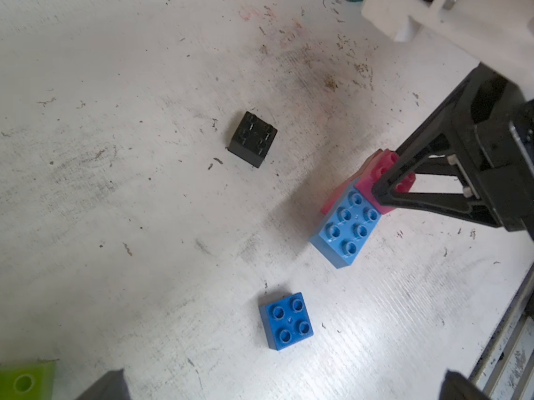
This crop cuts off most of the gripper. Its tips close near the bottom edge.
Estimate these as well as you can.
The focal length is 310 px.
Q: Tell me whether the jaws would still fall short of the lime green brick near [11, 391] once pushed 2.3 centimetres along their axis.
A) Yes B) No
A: A)
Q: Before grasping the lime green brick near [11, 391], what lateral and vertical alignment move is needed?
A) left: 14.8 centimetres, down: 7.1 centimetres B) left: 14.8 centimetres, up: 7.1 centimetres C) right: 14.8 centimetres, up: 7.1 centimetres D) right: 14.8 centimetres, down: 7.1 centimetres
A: A)
